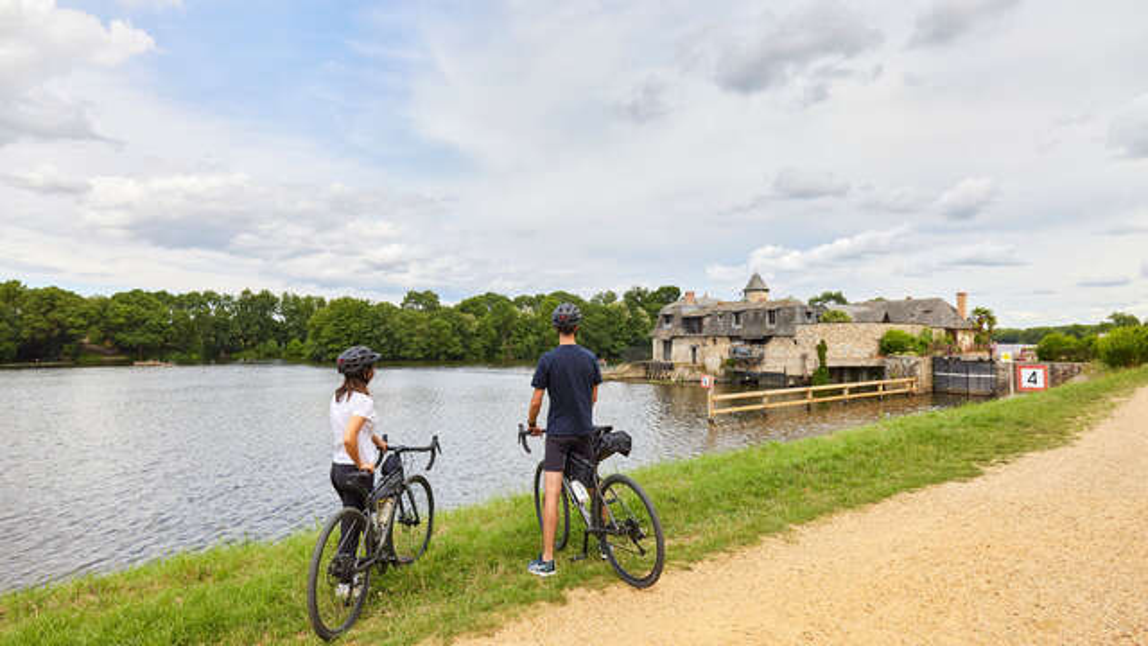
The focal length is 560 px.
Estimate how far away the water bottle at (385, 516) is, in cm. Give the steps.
Endpoints: (387, 497), (383, 532)
Actual size ≈ 32.6 cm
Size in pixels = sqrt((387 - 383)^2 + (532 - 497)^2) = 35 px
Depth = focal length * actual size / size in pixels = 560 * 32.6 / 35 = 521.6 cm
